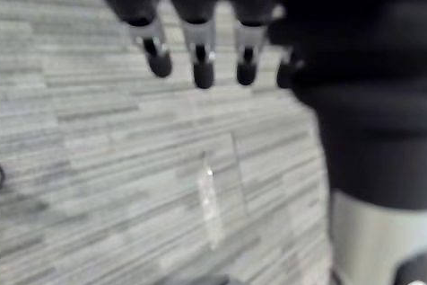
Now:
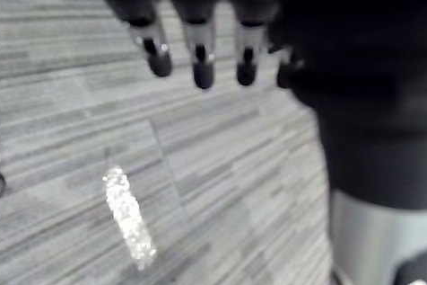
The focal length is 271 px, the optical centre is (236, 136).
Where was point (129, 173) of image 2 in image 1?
[214, 172]
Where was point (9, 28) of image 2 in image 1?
hidden
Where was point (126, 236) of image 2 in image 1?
[207, 220]
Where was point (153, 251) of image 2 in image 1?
[222, 235]
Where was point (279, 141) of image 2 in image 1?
[320, 160]
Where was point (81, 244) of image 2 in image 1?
[179, 221]
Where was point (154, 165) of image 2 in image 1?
[230, 168]
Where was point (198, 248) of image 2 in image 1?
[251, 240]
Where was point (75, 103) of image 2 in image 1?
[187, 115]
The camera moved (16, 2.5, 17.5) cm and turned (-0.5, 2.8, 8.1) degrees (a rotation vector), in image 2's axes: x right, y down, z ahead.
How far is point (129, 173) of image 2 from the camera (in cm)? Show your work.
In image 1: (214, 172)
Lens distortion: small
Without the rotation = (214, 172) rotated by (0.5, -2.8, -8.1) degrees = (206, 173)
Shift in x = 206 - 129 = 77 px
Pixels from centre = 206 - 236 = -30 px
Depth = (focal length · move right - pixels from centre · move ahead) / shift = (271 · 16 - (-30) · 17.5) / 77 = (4336 - (-525)) / 77 = 4861 / 77 = 63.1 cm
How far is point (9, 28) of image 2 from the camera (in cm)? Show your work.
In image 1: hidden, so can't triangulate
Estimated depth ≈ 51.4 cm
